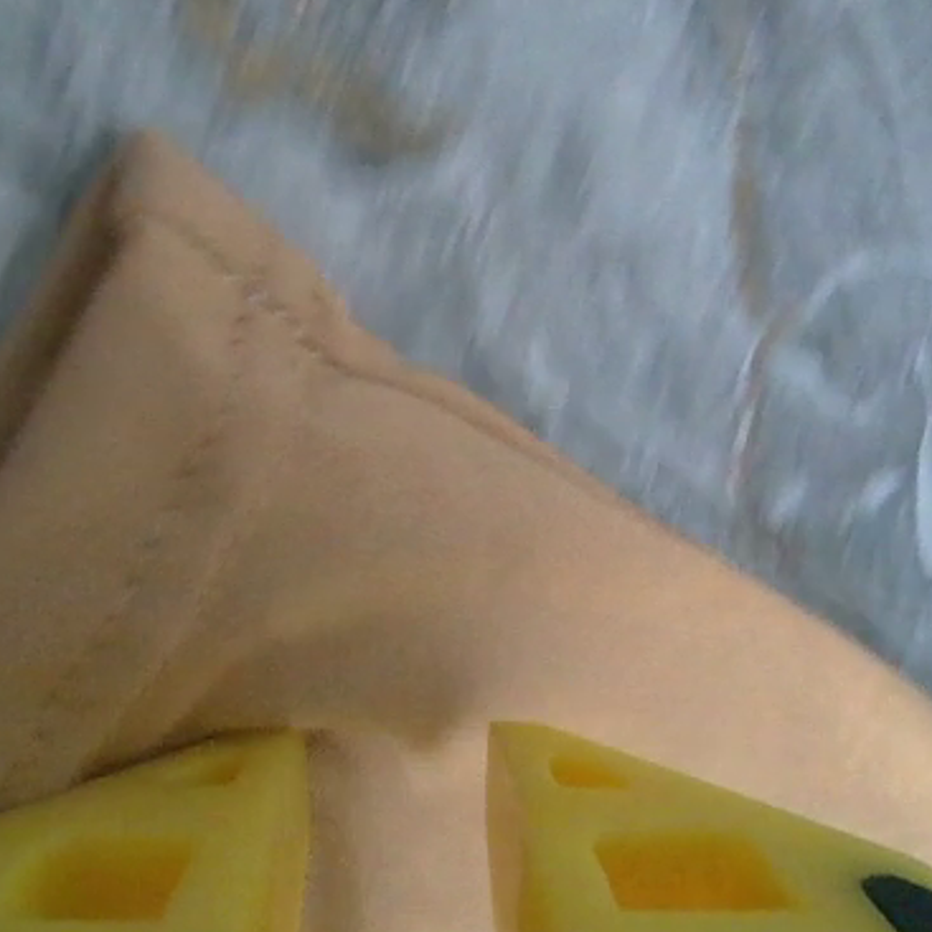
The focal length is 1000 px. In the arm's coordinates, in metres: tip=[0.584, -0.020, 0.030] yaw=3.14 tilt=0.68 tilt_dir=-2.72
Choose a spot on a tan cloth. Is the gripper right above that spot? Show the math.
Tan cloth: pixel (290, 529)
Going straight down, the gripper lands at: (369, 760)
Gap right in the image: about -0.009 m
Gap up in the image: about 0.025 m
Image right, in the arm's axes = (cos(yaw), sin(yaw)) = (cos(3.14), sin(3.14)) = (-1.000, 0.002)
Image up, in the arm's axes = (-sin(yaw), cos(yaw)) = (-0.002, -1.000)
Move = gap right * image right + gap up * image up = -0.009 * (-1.000, 0.002) + 0.025 * (-0.002, -1.000) = (0.009, -0.025) m
New position = tip + move = (0.584, -0.020) + (0.009, -0.025) = (0.593, -0.045) m
Length of the move = sqrt(0.009^2 + (-0.025)^2) = 0.027 m
Lined up (within 0.02 m)? 0.027 >= 0.02, so no
